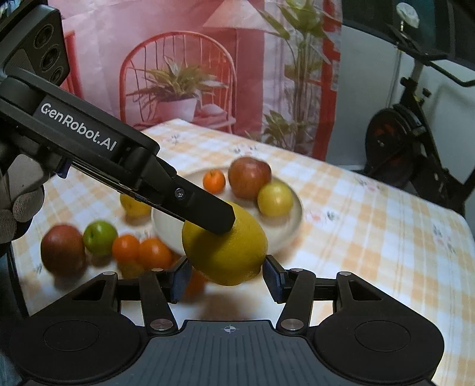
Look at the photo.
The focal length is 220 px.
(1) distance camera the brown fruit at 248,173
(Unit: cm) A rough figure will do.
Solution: 29 centimetres
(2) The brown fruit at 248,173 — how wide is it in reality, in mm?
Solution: 56 millimetres
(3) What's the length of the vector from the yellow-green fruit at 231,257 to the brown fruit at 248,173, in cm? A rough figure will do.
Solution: 19 centimetres
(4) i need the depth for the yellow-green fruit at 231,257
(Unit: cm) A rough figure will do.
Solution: 12 centimetres
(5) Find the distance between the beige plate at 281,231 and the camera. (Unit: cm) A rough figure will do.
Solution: 27 centimetres
